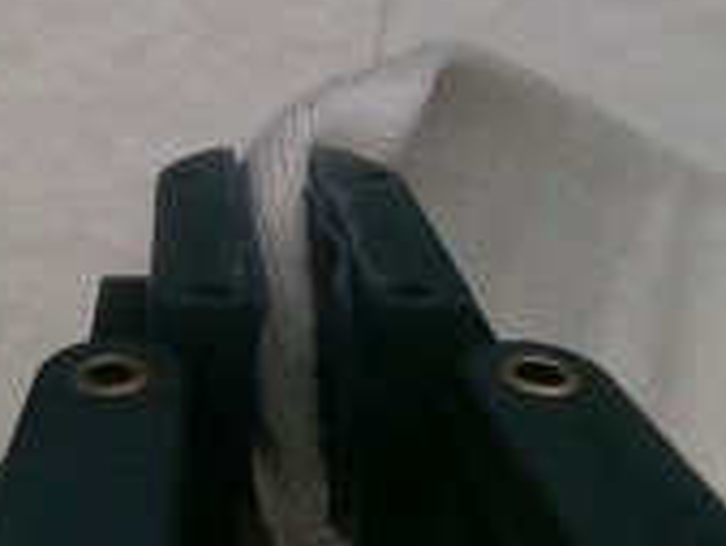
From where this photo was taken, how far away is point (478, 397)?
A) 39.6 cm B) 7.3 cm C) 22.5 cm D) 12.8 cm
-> B
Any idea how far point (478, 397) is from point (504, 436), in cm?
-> 0.5 cm
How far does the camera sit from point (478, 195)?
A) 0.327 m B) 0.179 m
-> B
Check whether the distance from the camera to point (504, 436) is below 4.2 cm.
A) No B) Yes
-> A
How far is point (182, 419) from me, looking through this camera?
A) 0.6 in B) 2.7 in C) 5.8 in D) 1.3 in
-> B
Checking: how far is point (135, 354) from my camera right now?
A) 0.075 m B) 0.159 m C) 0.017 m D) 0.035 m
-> A
